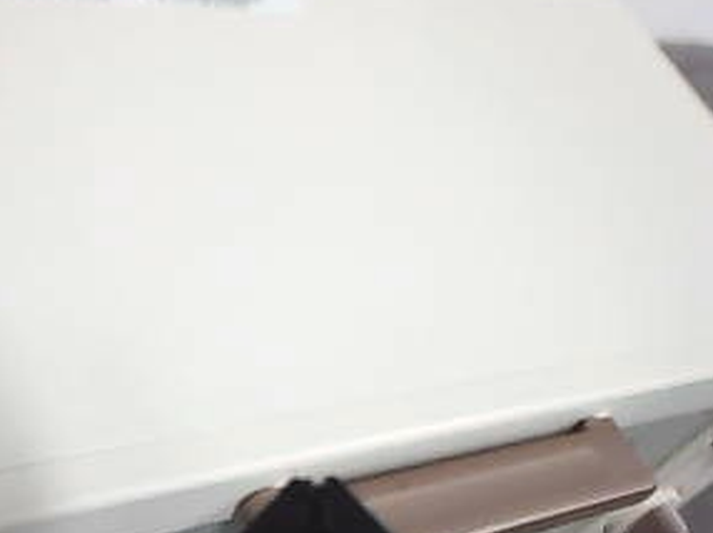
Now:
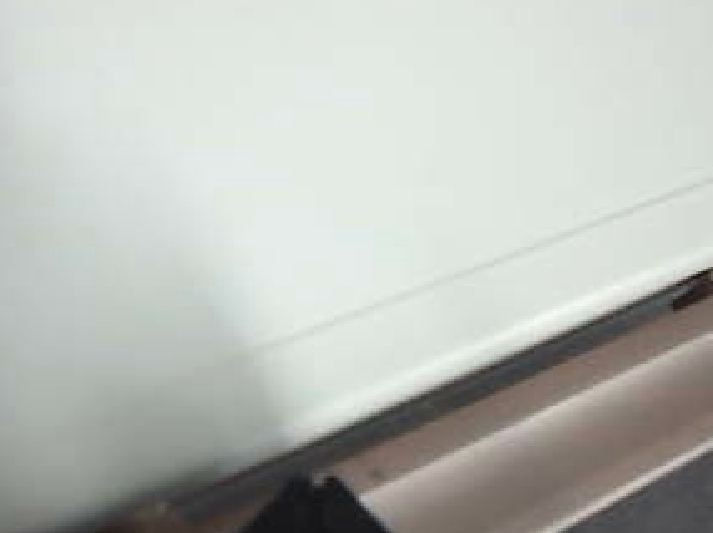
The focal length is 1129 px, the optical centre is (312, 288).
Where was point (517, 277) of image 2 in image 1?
[476, 398]
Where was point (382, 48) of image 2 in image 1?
[407, 282]
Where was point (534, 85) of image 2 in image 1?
[487, 309]
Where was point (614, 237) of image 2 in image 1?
[529, 387]
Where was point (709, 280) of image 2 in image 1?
[584, 425]
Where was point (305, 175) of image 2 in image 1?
[368, 336]
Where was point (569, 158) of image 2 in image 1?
[505, 346]
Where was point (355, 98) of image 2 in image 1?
[393, 303]
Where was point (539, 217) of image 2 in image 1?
[489, 372]
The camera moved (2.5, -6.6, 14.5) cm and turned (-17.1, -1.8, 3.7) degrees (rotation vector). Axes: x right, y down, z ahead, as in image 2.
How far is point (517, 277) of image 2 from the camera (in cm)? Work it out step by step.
In image 1: (476, 398)
Lens distortion: small
With the camera's turn undone = (476, 398) rotated by (17.1, 1.8, -3.7) degrees = (512, 45)
Parallax in y = 45 - 277 = -232 px
Pixels from centre = 45 - 288 = -243 px
Depth = (focal length × move down - pixels from centre × move ahead) / parallax = (1129 × (-6.6) - (-243) × 14.5) / (-232) = (-7451.4 - (-3523.5)) / (-232) = -3927.9 / (-232) = 16.9 cm
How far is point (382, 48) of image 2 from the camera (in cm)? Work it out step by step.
In image 1: (407, 282)
Lens distortion: small
With the camera's turn undone = (407, 282) rotated by (17.1, 1.8, -3.7) degrees = (437, -74)
Parallax in y = -74 - 48 = -122 px
Pixels from centre = -74 - 288 = -362 px
Depth = (focal length × move down - pixels from centre × move ahead) / parallax = (1129 × (-6.6) - (-362) × 14.5) / (-122) = (-7451.4 - (-5249)) / (-122) = -2202.4 / (-122) = 18.1 cm
